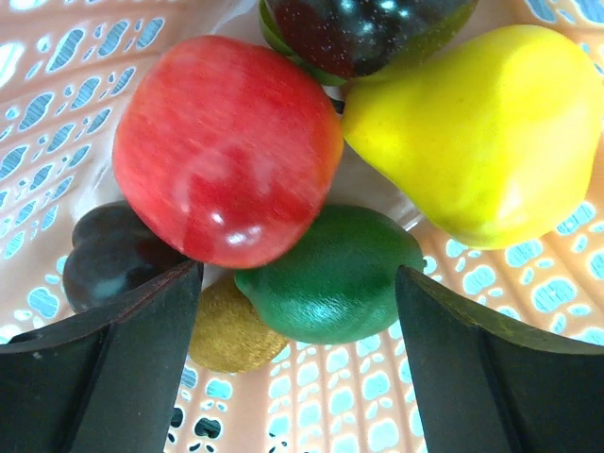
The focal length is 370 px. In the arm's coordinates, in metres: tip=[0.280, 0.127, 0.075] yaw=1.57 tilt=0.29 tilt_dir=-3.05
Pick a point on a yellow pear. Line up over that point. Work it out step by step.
Yellow pear: at (481, 132)
Where the gripper would land: (296, 270)
Gap right in the picture ≈ 0.059 m
Gap up in the picture ≈ 0.058 m
Picture right, in the arm's axes = (cos(yaw), sin(yaw)) = (cos(1.57), sin(1.57)) = (0.001, 1.000)
Picture up, in the arm's axes = (-sin(yaw), cos(yaw)) = (-1.000, 0.001)
Move = gap right · picture right + gap up · picture up = 0.059 · (0.001, 1.000) + 0.058 · (-1.000, 0.001) = (-0.058, 0.059) m
New position = tip + move = (0.280, 0.127) + (-0.058, 0.059) = (0.222, 0.186) m
Distance to move = √((-0.058)² + 0.059²) = 0.083 m
Already lined up (within 0.02 m)? 0.083 ≥ 0.02, so no
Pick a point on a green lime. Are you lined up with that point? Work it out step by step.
Green lime: at (330, 278)
Where the gripper would land: (296, 270)
Gap right in the picture ≈ 0.014 m
Gap up in the picture ≈ 0.000 m
Picture right, in the arm's axes = (cos(yaw), sin(yaw)) = (cos(1.57), sin(1.57)) = (0.001, 1.000)
Picture up, in the arm's axes = (-sin(yaw), cos(yaw)) = (-1.000, 0.001)
Move = gap right · picture right + gap up · picture up = 0.014 · (0.001, 1.000) + 0.000 · (-1.000, 0.001) = (0.000, 0.014) m
New position = tip + move = (0.280, 0.127) + (0.000, 0.014) = (0.280, 0.141) m
Distance to move = √(0.000² + 0.014²) = 0.014 m
Lined up (within 0.02 m)? 0.014 < 0.02, so yes
